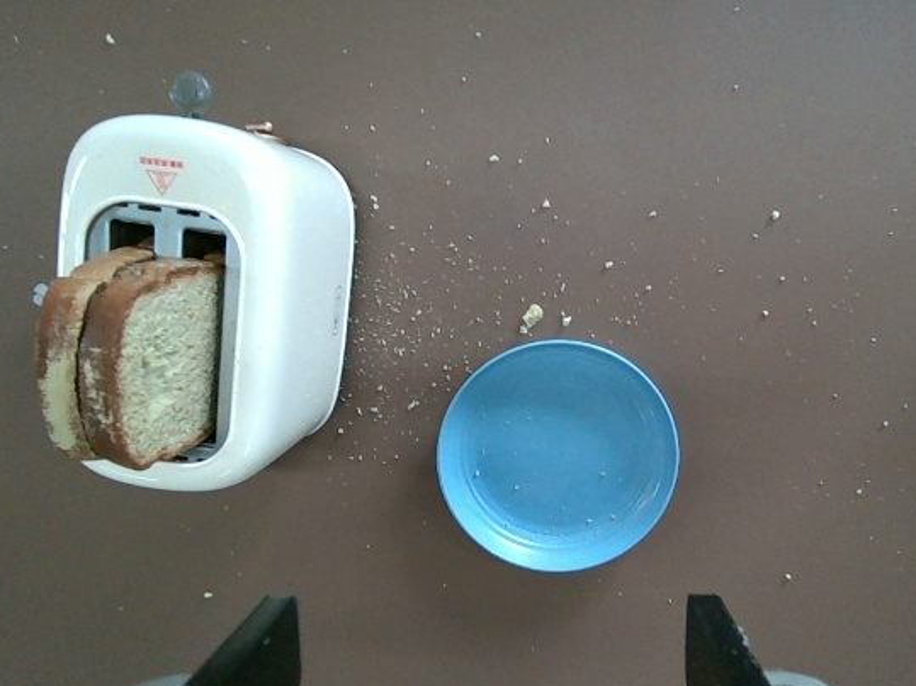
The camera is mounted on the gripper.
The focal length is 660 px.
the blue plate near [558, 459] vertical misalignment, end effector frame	Down by 6 centimetres
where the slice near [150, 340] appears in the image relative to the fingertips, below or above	Above
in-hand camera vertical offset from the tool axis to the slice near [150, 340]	Up by 6 centimetres
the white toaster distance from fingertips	31 centimetres
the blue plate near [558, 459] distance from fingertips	40 centimetres
